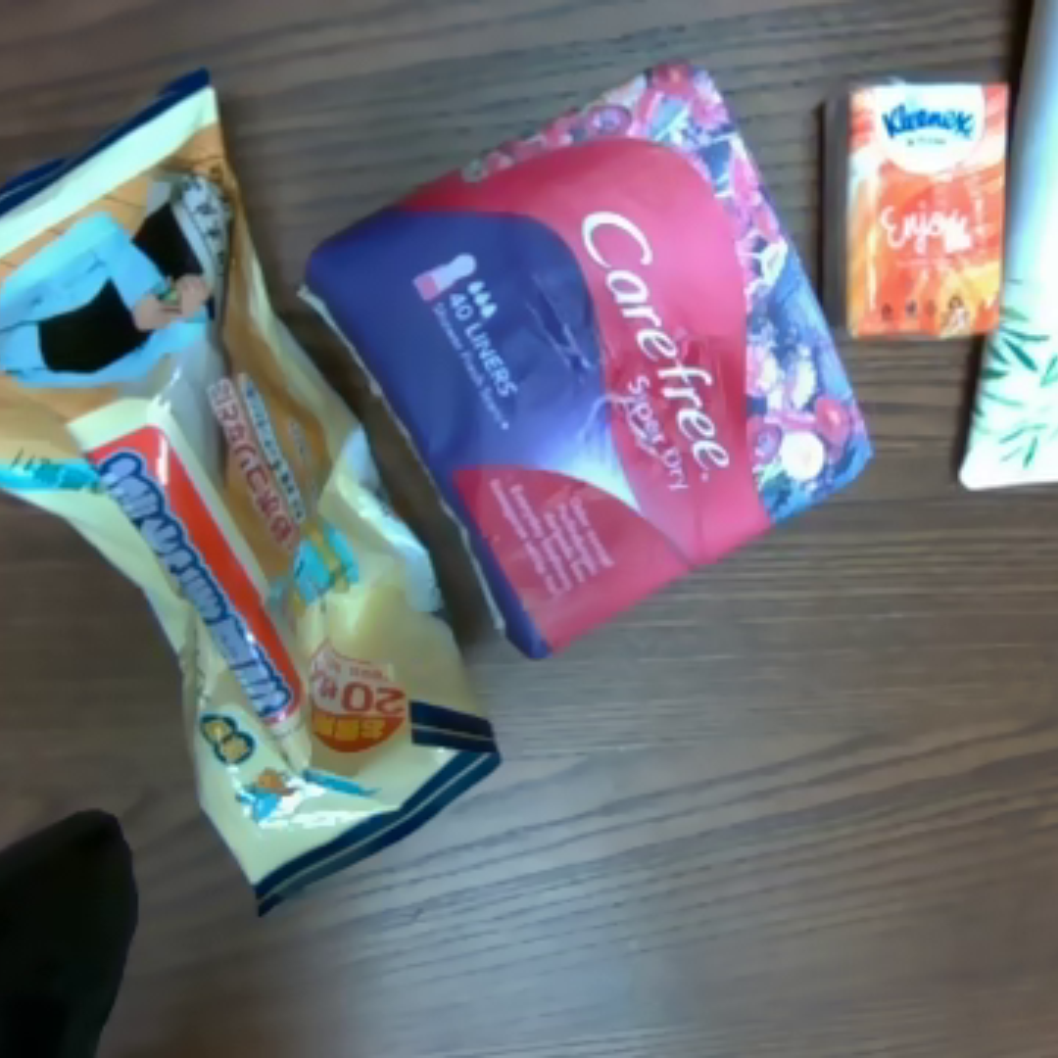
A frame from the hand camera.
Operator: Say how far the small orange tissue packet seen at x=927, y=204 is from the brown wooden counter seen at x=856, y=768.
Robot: About 8.1 in
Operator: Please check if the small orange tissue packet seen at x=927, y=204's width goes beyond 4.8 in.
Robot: No
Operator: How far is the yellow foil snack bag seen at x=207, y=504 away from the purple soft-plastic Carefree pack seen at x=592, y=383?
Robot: About 4.0 in
